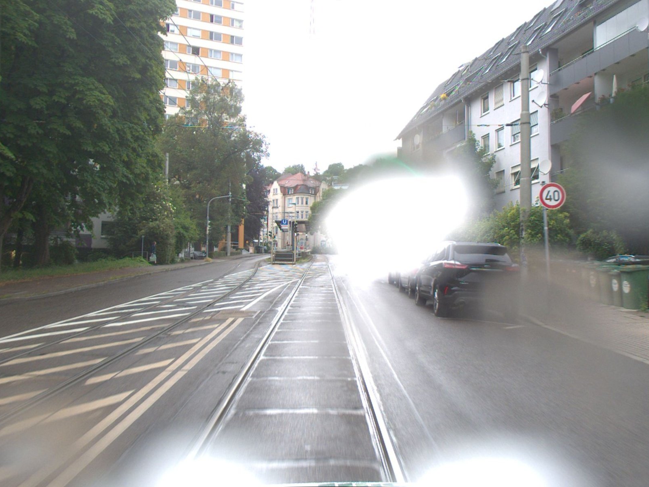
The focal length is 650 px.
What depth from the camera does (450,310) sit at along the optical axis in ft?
49.2

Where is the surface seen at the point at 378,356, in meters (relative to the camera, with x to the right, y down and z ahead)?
(0.77, 1.53, 9.27)

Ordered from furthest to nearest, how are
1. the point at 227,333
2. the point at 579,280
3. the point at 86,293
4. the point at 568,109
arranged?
1. the point at 568,109
2. the point at 86,293
3. the point at 579,280
4. the point at 227,333

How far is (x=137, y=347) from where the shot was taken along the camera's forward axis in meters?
10.3

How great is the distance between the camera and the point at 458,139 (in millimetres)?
48719

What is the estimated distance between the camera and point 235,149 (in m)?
74.2

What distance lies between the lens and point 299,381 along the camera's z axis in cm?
754

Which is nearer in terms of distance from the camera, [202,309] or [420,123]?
[202,309]

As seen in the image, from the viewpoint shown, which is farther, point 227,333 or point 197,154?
point 197,154

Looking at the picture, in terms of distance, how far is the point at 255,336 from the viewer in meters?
11.4

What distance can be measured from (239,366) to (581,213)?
18.7m

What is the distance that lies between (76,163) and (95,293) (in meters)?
20.8

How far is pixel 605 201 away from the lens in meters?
23.1

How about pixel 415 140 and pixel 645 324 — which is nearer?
pixel 645 324

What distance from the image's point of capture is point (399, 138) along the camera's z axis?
60.3m

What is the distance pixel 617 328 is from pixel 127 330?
31.3 feet

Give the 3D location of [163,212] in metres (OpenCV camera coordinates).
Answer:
(-12.72, -2.36, 51.97)

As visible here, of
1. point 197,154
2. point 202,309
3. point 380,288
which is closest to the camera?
point 202,309

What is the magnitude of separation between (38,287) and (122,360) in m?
16.8

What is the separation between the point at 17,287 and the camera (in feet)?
76.9

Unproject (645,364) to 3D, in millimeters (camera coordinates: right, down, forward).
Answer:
(4554, 1631, 9208)

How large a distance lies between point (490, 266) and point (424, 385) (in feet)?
24.3

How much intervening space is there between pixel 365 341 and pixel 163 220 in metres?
42.1
